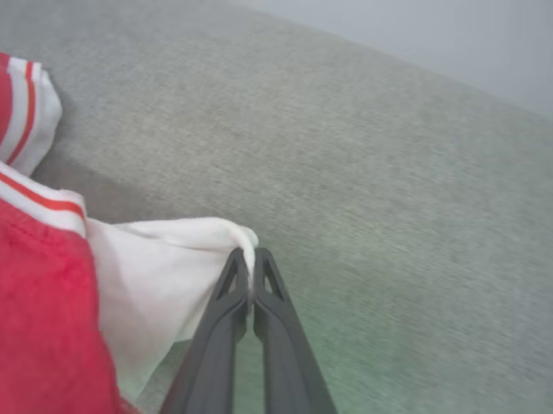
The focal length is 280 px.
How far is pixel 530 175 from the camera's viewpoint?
0.613 feet

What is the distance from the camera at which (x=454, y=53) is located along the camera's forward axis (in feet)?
1.062

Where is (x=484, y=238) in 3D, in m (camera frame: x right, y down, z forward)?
(0.110, 0.017, 0.162)

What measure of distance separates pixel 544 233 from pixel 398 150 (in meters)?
0.091

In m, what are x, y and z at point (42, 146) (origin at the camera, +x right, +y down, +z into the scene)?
(-0.128, -0.033, 0.142)

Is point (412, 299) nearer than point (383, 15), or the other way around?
point (412, 299)

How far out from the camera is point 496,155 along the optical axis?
0.189m

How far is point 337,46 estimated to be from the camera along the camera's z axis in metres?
0.214

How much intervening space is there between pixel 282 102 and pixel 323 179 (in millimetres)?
60

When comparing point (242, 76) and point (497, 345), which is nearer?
point (497, 345)

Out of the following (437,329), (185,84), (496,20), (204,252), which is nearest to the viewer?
(204,252)

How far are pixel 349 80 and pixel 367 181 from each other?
81mm

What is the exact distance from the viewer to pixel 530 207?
0.577ft

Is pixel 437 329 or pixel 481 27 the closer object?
pixel 437 329

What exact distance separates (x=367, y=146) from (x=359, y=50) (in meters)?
0.090

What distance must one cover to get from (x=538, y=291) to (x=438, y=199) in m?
0.066

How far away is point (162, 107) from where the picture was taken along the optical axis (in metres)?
0.168

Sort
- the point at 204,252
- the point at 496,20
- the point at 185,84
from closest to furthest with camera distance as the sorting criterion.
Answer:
the point at 204,252, the point at 185,84, the point at 496,20

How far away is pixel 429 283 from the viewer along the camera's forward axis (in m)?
0.147

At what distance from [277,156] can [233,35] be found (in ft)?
0.363

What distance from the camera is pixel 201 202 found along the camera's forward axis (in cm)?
14.7

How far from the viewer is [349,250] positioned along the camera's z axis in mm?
148

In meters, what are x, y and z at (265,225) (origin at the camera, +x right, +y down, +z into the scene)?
(-0.006, 0.010, 0.146)
